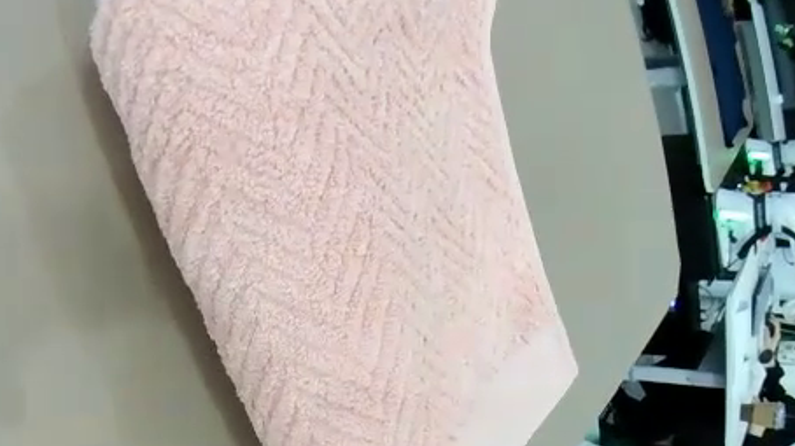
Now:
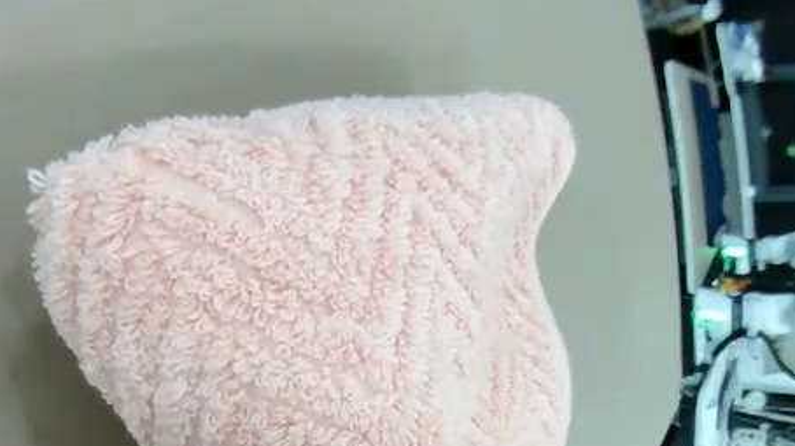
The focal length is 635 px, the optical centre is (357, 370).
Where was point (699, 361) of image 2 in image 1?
[725, 262]
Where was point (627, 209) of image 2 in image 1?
[578, 80]
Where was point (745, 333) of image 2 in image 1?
[769, 231]
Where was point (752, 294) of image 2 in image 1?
[774, 193]
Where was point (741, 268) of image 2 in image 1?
[767, 171]
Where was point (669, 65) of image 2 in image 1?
out of view
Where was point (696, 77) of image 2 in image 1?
out of view
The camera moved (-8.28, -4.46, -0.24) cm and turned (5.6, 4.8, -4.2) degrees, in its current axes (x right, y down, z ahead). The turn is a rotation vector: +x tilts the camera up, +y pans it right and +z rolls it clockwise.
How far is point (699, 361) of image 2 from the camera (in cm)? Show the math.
In image 1: (725, 262)
Lens distortion: too large to triangulate
Estimated depth: about 165.6 cm
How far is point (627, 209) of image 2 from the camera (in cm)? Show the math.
In image 1: (578, 80)
Lens distortion: too large to triangulate
Estimated depth: about 54.7 cm
